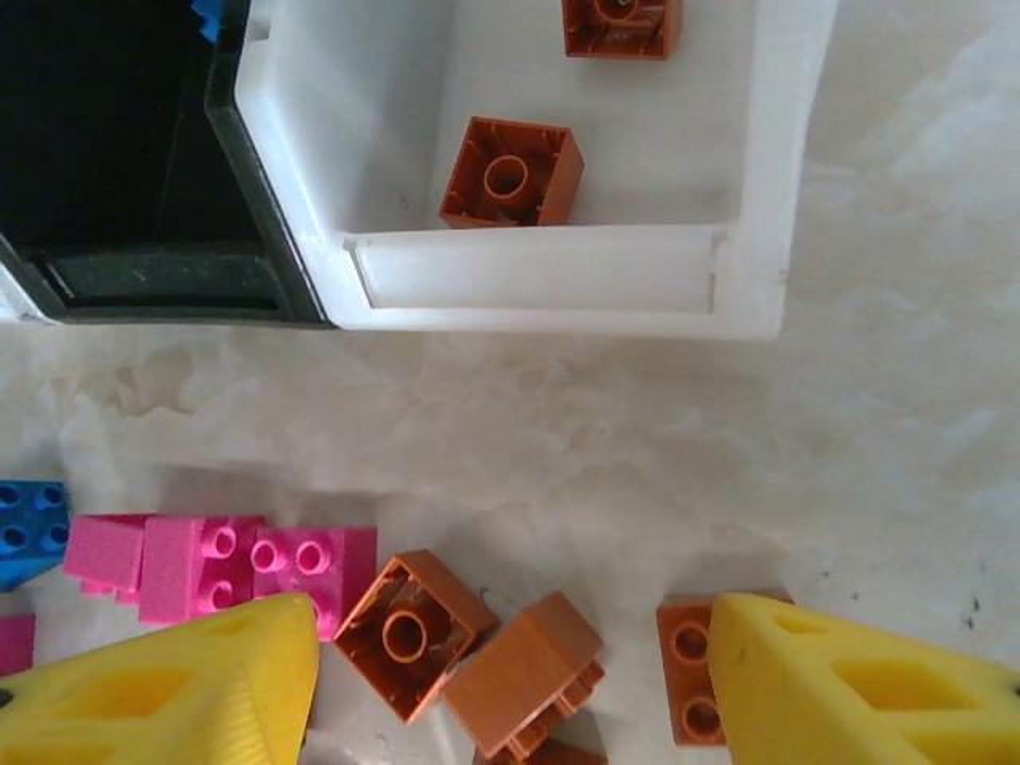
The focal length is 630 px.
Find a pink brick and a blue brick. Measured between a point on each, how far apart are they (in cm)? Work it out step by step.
Pink brick: pixel (327, 564), depth ≈ 17.9 cm
Blue brick: pixel (34, 509), depth ≈ 23.3 cm
Gap across the image ≈ 12.7 cm
Depth gap = 23.3 − 17.9 = 5.4 cm
Total distance = √(gap across the image² + depth gap²) = √(12.7² + 5.4²) = 13.8 cm
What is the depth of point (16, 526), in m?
0.221
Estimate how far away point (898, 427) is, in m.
0.157
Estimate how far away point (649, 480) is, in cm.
17.5
